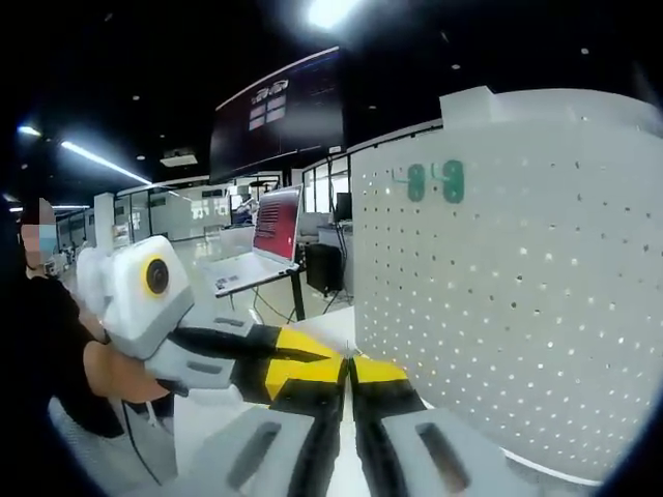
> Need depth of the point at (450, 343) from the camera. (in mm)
222 mm
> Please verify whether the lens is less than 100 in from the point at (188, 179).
no
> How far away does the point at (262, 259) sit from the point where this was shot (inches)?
29.6 in
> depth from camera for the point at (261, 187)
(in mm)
5076 mm
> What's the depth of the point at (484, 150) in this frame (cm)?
15.6 cm
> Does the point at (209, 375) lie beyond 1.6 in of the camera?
yes
